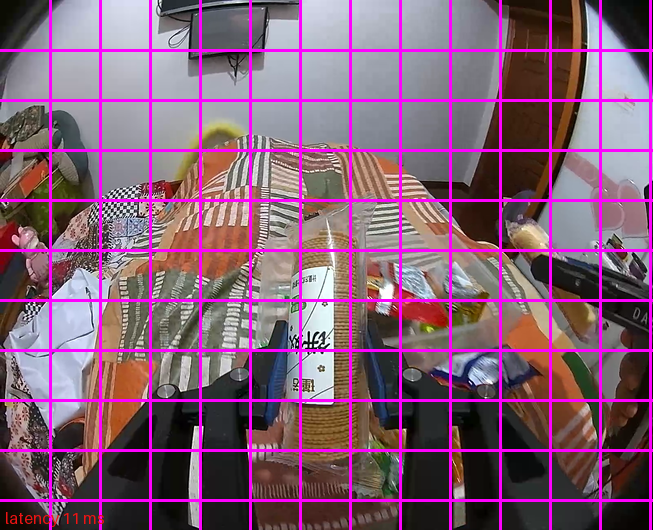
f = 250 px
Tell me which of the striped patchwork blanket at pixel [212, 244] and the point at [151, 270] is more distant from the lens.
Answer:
striped patchwork blanket at pixel [212, 244]
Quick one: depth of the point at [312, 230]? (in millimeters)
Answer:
122
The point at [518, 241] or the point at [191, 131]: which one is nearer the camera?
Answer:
point at [518, 241]
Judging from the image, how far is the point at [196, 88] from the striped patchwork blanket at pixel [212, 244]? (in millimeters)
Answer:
1180
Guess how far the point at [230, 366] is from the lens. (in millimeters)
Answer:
224
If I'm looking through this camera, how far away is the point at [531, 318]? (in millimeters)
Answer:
285
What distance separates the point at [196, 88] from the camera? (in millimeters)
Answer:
959
